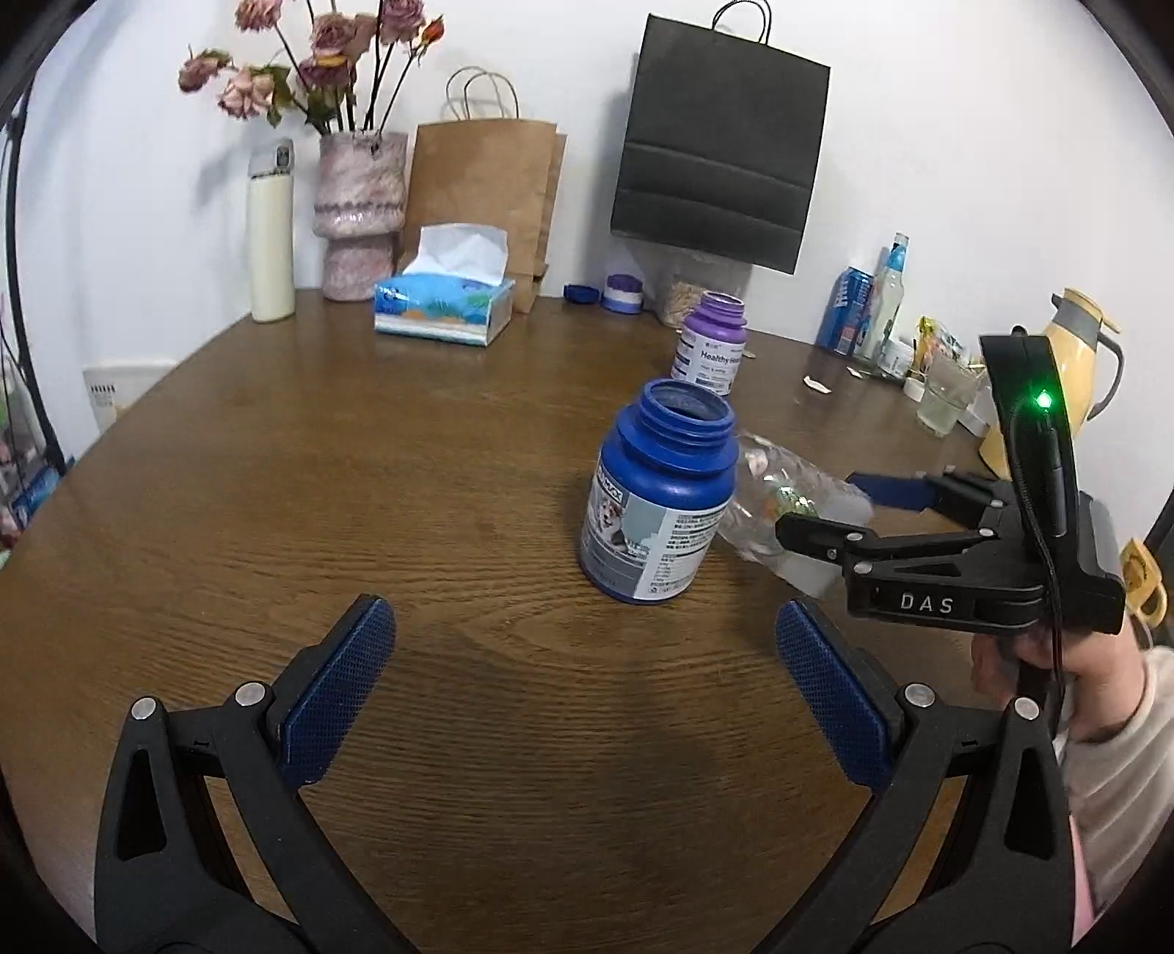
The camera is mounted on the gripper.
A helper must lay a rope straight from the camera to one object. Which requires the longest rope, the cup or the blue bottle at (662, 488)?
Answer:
the cup
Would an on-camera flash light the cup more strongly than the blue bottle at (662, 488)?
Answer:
no
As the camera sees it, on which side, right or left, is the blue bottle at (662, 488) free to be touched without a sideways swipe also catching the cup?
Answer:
left
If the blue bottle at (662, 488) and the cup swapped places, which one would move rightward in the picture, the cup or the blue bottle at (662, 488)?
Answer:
the blue bottle
